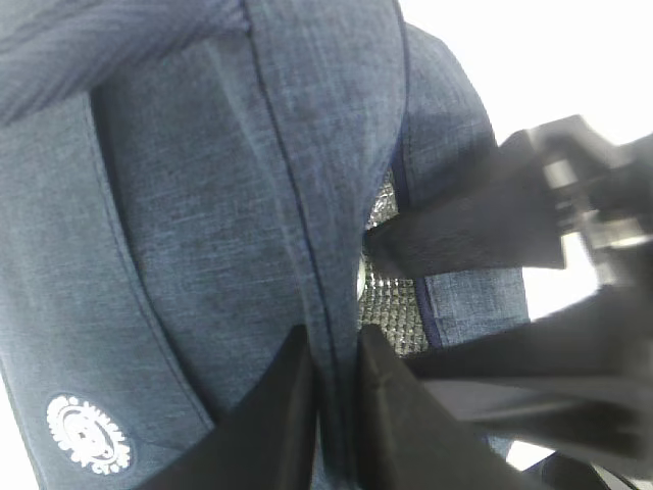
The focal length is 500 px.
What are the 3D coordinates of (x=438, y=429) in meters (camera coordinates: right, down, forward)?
(0.016, 0.030, 0.075)

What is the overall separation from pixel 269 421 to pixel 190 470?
15 mm

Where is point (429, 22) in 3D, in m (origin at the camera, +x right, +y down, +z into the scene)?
(0.066, -0.133, 0.327)

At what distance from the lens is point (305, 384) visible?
9.3 centimetres

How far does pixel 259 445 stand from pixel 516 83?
33.5cm

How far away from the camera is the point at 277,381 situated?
0.090 meters

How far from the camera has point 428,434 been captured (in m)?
0.074

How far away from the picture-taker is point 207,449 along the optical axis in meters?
0.070

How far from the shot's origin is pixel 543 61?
0.348 meters

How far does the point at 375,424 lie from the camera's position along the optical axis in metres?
0.080

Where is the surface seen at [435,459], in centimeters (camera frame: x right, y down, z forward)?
(1.4, 3.1, 6.7)

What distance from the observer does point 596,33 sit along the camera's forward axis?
353 millimetres

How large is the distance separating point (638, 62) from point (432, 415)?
1.243ft

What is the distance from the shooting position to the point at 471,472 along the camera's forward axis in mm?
64

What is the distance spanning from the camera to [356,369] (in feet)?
0.342
